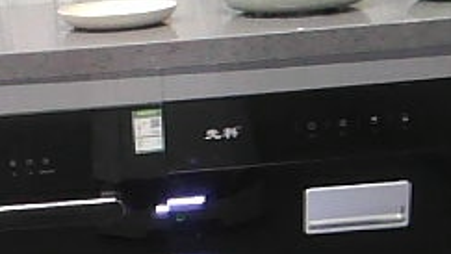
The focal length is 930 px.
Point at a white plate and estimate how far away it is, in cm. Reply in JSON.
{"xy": [123, 13], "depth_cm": 141.9}
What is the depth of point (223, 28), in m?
1.39
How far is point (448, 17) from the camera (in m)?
1.34
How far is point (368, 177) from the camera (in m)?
1.42
